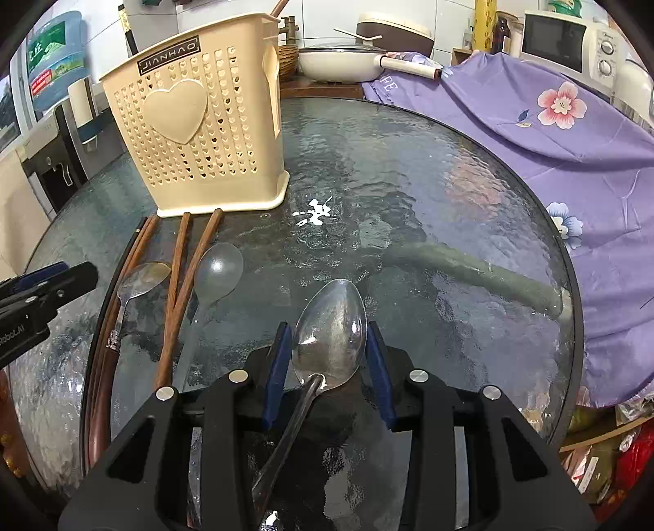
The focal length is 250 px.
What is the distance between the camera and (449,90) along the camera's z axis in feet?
1.666

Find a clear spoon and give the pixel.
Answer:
(216,269)

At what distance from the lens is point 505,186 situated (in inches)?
9.45

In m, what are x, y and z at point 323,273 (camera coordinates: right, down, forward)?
(-0.002, 0.006, 0.162)

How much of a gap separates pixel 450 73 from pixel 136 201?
2.724 ft

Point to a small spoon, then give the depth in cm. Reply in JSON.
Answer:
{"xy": [141, 278], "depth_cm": 15.0}

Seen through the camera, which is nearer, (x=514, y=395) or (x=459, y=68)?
(x=514, y=395)

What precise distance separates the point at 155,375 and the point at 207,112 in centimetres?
17.4

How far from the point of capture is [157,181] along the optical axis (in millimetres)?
180

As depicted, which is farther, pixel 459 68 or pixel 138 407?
pixel 459 68

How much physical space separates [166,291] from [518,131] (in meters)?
0.742

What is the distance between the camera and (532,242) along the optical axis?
0.179 metres

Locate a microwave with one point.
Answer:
(563, 41)

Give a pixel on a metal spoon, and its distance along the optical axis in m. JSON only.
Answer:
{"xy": [331, 326], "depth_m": 0.121}

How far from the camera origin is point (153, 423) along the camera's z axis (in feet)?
0.164

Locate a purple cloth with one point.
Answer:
(572, 172)

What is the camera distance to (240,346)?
0.424 ft

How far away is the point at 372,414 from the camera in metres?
0.105

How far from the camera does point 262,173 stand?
182mm

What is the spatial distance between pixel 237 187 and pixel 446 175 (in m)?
0.218

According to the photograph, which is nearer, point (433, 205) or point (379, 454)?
point (379, 454)

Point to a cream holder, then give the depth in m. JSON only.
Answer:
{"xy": [196, 135], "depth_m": 0.150}

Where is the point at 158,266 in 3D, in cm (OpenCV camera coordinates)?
(-12.8, 0.2, 16.1)
